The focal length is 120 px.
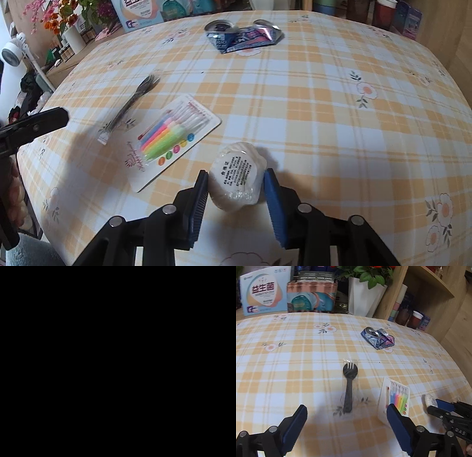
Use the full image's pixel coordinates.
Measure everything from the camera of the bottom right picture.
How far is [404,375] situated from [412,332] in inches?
14.40

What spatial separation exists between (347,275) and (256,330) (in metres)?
0.390

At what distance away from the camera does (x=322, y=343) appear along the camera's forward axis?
0.282 meters

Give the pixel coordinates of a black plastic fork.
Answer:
(350,388)

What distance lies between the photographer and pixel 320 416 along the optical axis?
0.156 m

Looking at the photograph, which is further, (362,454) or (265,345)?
(265,345)

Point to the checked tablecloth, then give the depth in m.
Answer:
[270, 371], 0.186 m

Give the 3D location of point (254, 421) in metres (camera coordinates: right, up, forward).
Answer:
(-0.149, -0.087, 0.113)

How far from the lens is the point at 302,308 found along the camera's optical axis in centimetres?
41.1

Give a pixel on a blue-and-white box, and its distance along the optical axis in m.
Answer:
(264, 294), 0.356 m

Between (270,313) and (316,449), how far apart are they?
57.7 cm

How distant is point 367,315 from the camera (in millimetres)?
533

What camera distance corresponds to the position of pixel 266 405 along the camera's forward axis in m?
0.139

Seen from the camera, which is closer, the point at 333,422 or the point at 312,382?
the point at 333,422

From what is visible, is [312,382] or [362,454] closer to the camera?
[362,454]

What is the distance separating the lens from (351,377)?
0.224 metres

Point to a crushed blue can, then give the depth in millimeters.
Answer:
(377, 338), 309 millimeters

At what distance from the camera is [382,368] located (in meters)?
0.269

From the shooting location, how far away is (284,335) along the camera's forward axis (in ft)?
0.893

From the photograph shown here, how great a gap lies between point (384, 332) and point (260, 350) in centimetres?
35.5

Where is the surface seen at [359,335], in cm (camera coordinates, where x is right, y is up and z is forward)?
(1.6, 7.7, 34.8)
